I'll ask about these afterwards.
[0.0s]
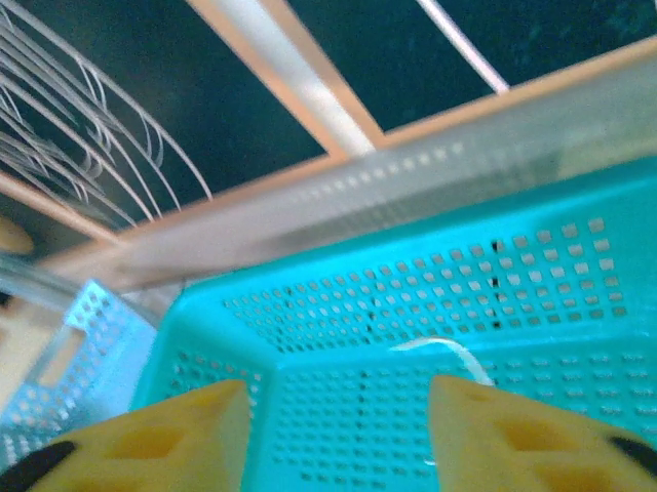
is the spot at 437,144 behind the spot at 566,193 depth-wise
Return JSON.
{"result": true}
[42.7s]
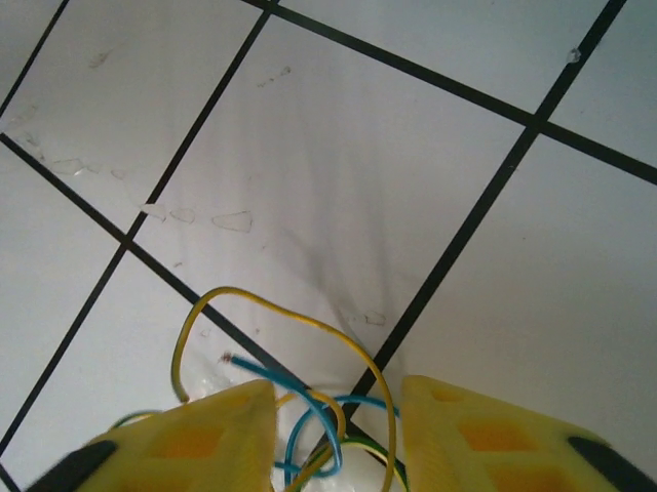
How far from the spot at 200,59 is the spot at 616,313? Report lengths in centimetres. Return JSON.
{"result_cm": 15.6}
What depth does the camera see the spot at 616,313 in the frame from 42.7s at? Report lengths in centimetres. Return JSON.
{"result_cm": 9.9}
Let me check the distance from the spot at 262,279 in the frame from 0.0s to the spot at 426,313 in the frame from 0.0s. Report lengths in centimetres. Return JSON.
{"result_cm": 11.0}
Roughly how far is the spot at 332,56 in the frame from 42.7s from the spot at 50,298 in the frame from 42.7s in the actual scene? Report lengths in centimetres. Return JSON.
{"result_cm": 14.0}
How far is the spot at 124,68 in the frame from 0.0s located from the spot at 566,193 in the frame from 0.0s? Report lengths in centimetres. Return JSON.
{"result_cm": 25.3}
